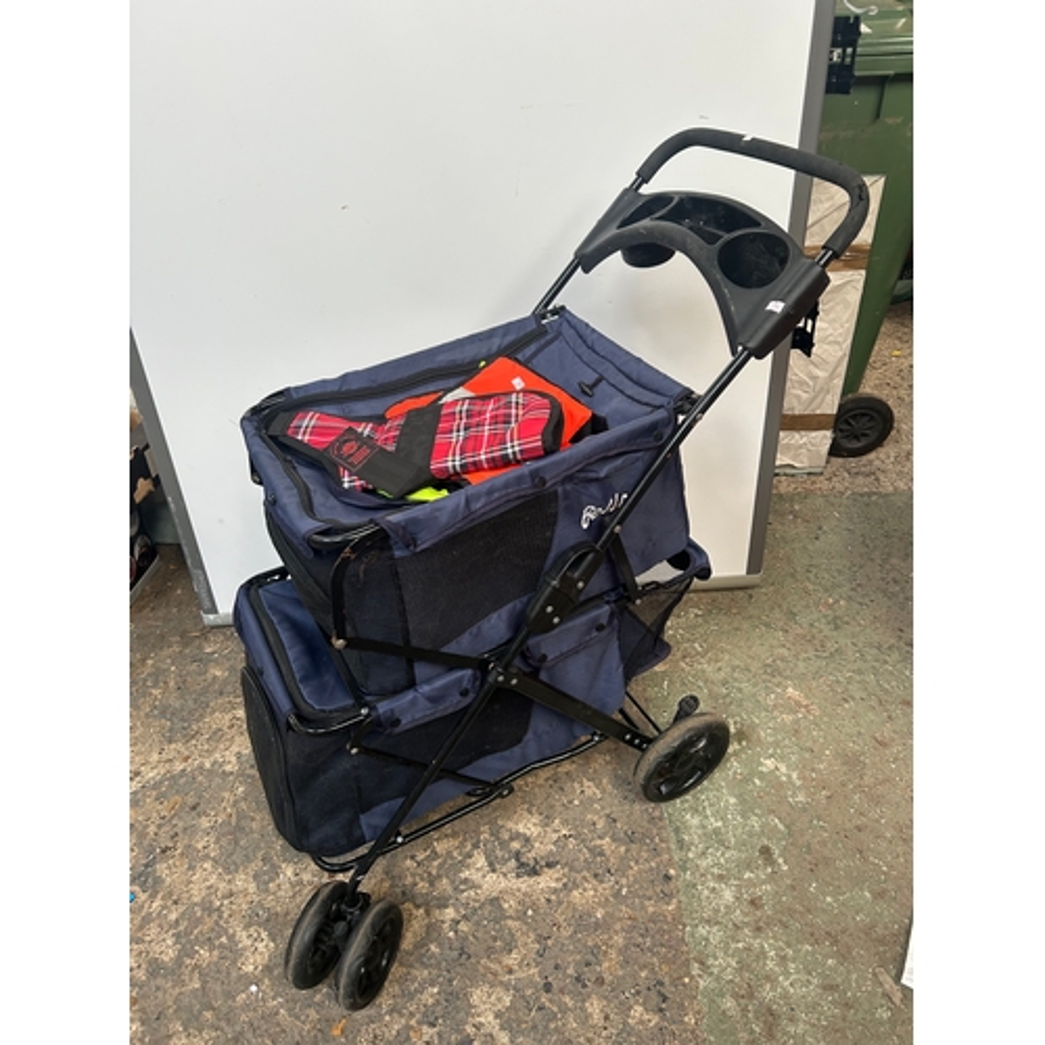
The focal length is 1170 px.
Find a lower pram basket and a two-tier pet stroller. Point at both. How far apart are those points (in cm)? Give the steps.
Lower pram basket: pixel (410, 726), depth: about 131.2 cm
Two-tier pet stroller: pixel (492, 556), depth: about 125.5 cm
Difference in the image plane: about 21.3 cm
Depth difference = 131.2 - 125.5 = 5.7 cm
Total distance = sqrt(difference in the image plane^2 + depth difference^2) = sqrt(21.3^2 + 5.7^2) = 22.0 cm
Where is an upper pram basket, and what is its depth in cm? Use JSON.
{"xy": [481, 523], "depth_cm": 123.1}
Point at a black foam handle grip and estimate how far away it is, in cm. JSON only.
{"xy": [778, 159], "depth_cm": 128.5}
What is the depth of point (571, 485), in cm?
126.2
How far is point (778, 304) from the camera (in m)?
1.211
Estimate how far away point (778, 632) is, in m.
1.806
